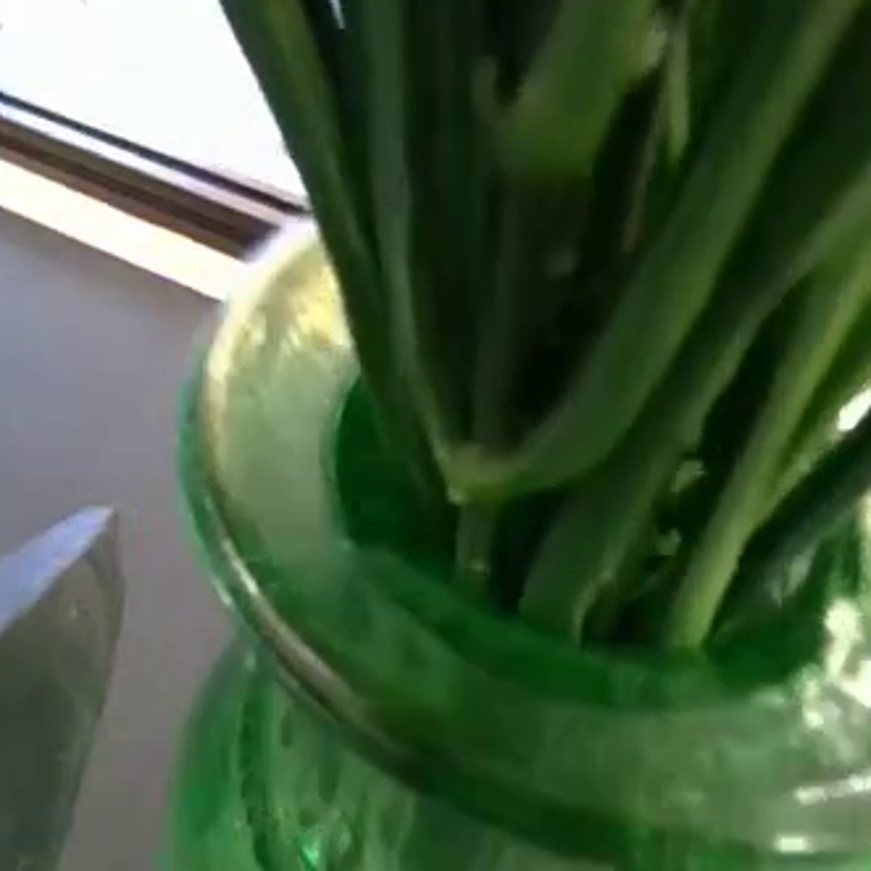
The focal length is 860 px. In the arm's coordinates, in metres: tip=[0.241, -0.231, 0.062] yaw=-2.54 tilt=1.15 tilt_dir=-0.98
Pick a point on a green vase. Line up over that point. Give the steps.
Green vase: pixel (419, 740)
Where the gripper would land: (377, 795)
Offset right in the image ≈ -0.005 m, ignoring height (the point only appears right of the landing spot because of the viewpoint)
Offset up in the image ≈ -0.036 m, ignoring height (the point only appears above the landing spot because of the viewpoint)
Image right, in the arm's axes = (cos(yaw), sin(yaw)) = (cos(-2.54), sin(-2.54)) = (-0.824, -0.566)
Image up, in the arm's axes = (-sin(yaw), cos(yaw)) = (0.566, -0.824)
Move = offset right × image right + offset up × image up = -0.005 × (-0.824, -0.566) + (-0.036) × (0.566, -0.824) = (-0.016, 0.032) m
New position = tip + move = (0.241, -0.231) + (-0.016, 0.032) = (0.225, -0.199) m
Length of the move = √((-0.016)² + 0.032²) = 0.036 m
Lined up to begin with (within 0.02 m)? 0.036 ≥ 0.02, so no
